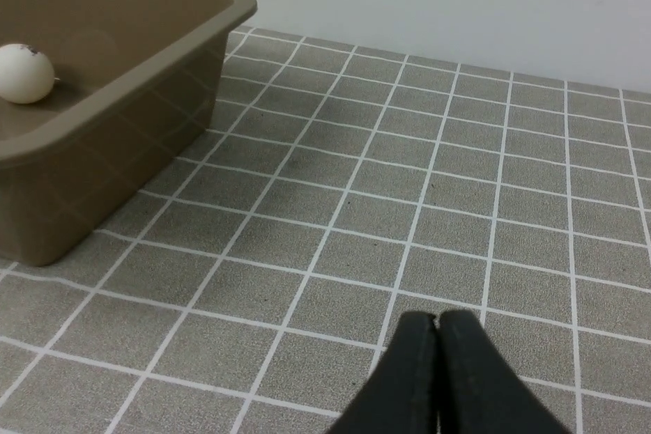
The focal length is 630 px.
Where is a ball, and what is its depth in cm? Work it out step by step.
Pixel: (19, 73)
Opposite edges: (6, 100), (32, 48)
Size in the image = sqrt((32 - 6)^2 + (100 - 48)^2) = 58 px
Actual size ≈ 3.9 cm
Depth = focal length * actual size / size in the image = 630 * 3.9 / 58 = 42.4 cm
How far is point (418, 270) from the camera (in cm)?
36.3
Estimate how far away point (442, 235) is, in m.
0.39
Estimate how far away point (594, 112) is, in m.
0.53
